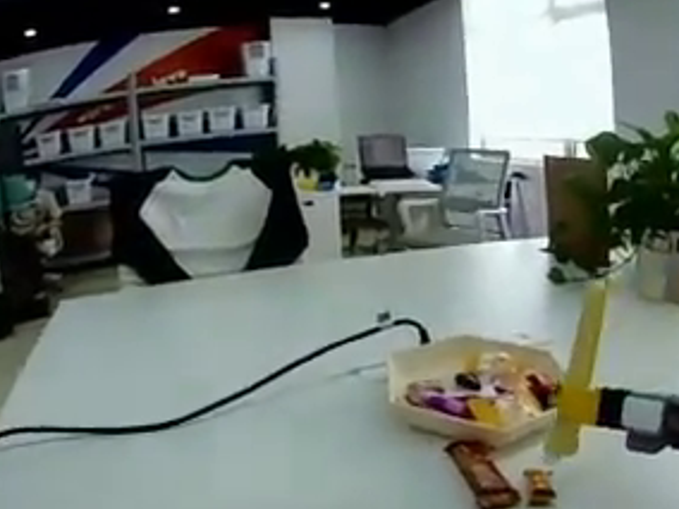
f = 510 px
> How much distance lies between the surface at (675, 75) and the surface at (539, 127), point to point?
~51.9 inches
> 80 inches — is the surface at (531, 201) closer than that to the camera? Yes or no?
no
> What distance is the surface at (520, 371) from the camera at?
~21.5 inches
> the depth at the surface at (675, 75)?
~84.5 inches
